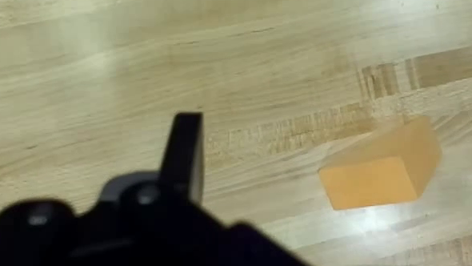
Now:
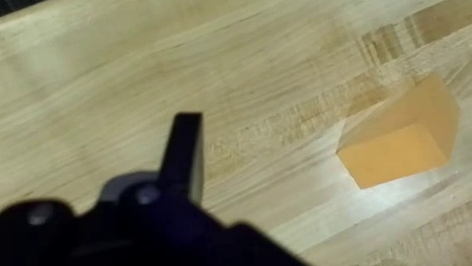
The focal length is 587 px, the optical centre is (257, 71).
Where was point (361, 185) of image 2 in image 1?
[335, 206]
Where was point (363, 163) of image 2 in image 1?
[341, 185]
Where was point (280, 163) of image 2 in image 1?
[264, 170]
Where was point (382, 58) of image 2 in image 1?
[377, 93]
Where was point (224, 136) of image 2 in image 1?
[217, 133]
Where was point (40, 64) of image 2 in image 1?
[66, 34]
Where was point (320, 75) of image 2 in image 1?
[317, 96]
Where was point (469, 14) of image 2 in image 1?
[467, 68]
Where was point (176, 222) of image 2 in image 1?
on the gripper
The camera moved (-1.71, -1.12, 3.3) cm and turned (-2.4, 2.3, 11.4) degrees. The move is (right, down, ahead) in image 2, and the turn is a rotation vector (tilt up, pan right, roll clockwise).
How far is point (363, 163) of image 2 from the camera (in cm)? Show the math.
Match in image 1: (341, 185)
Lens distortion: small
With the camera's turn undone = (341, 185) rotated by (2.4, -2.3, -11.4) degrees = (335, 143)
Parallax in x = 335 - 363 = -28 px
Pixels from centre = 335 - 257 = 78 px
Depth = (focal length · move right - pixels from centre · move ahead) / parallax = (587 · (-1.71) - 78 · 3.3) / (-28) = (-1003.77 - 257.4) / (-28) = -1261.17 / (-28) = 45.0 cm
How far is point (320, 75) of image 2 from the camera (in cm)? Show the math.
Match in image 1: (317, 96)
Lens distortion: small
With the camera's turn undone = (317, 96) rotated by (2.4, -2.3, -11.4) degrees = (295, 62)
Parallax in x = 295 - 320 = -25 px
Pixels from centre = 295 - 257 = 38 px
Depth = (focal length · move right - pixels from centre · move ahead) / parallax = (587 · (-1.71) - 38 · 3.3) / (-25) = (-1003.77 - 125.4) / (-25) = -1129.17 / (-25) = 45.2 cm
